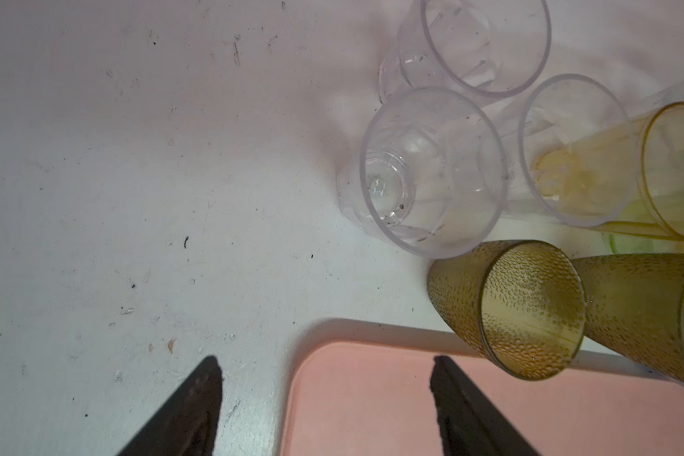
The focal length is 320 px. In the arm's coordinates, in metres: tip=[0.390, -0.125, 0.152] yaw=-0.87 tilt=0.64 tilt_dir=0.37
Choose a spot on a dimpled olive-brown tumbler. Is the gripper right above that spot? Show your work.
Dimpled olive-brown tumbler: at (681, 313)
Spot straight below the gripper: (280, 297)
Offset right in the image ~ 0.218 m
Offset up in the image ~ -0.001 m
Image right, in the arm's axes = (cos(yaw), sin(yaw)) = (cos(-0.87), sin(-0.87)) = (0.645, -0.764)
Image up, in the arm's axes = (-sin(yaw), cos(yaw)) = (0.764, 0.645)
Move = offset right * image right + offset up * image up = 0.218 * (0.645, -0.764) + (-0.001) * (0.764, 0.645) = (0.140, -0.167) m
Goal = tip + move = (0.390, -0.125) + (0.140, -0.167) = (0.530, -0.292) m
Length of the move = sqrt(0.140**2 + (-0.167)**2) = 0.218 m
Lined up (within 0.02 m)? 0.218 >= 0.02, so no
